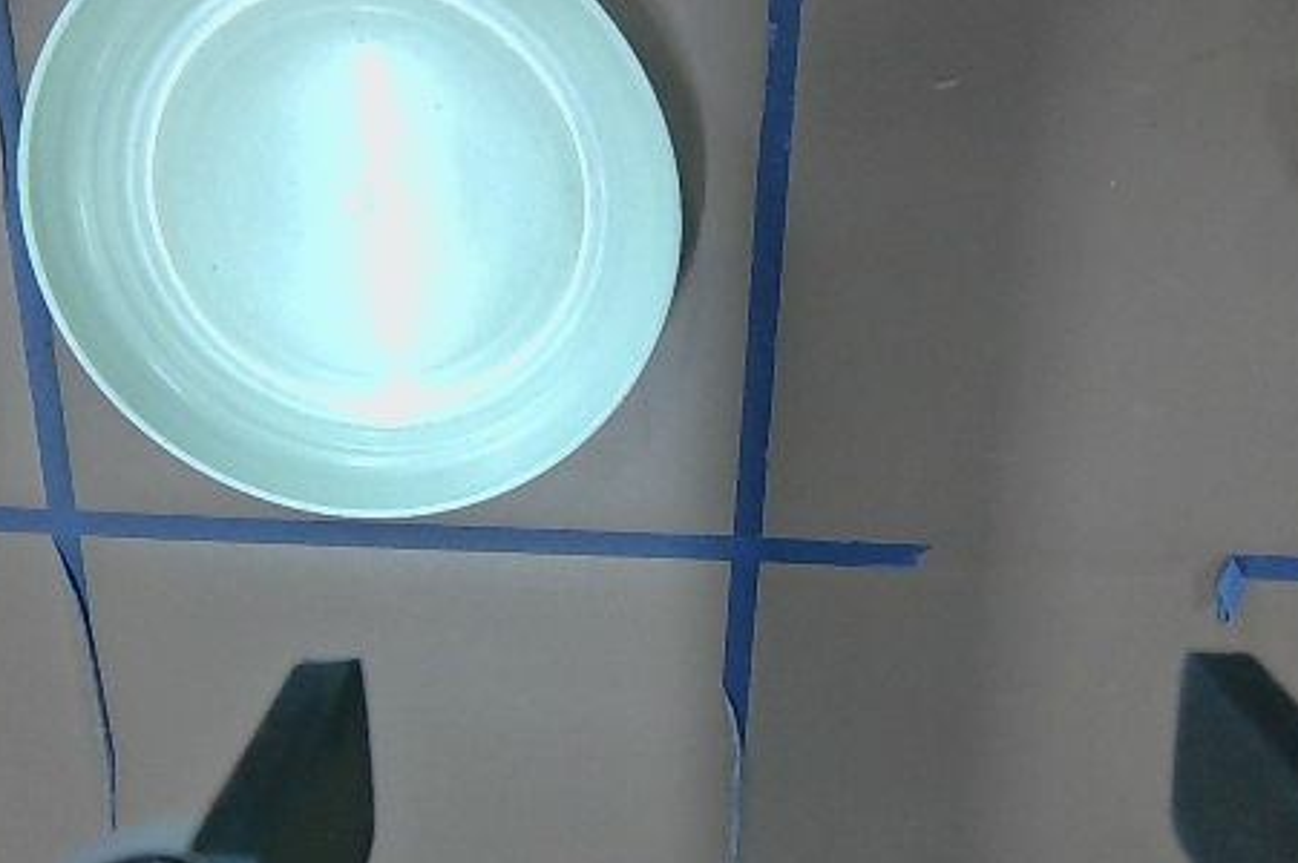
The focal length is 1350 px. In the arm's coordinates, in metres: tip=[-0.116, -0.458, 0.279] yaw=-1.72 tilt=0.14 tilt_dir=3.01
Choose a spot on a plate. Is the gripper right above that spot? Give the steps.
Plate: pixel (352, 208)
Going straight down, the gripper lands at: (725, 186)
Error right in the picture ≈ -0.117 m
Error up in the picture ≈ -0.004 m
Picture right, in the arm's axes = (cos(yaw), sin(yaw)) = (cos(-1.72), sin(-1.72)) = (-0.149, -0.989)
Picture up, in the arm's axes = (-sin(yaw), cos(yaw)) = (0.989, -0.149)
Move = error right × picture right + error up × picture up = -0.117 × (-0.149, -0.989) + (-0.004) × (0.989, -0.149) = (0.013, 0.116) m
New position = tip + move = (-0.116, -0.458) + (0.013, 0.116) = (-0.103, -0.342) m
Distance to move = √(0.013² + 0.116²) = 0.117 m
Lined up (within 0.02 m)? 0.117 ≥ 0.02, so no
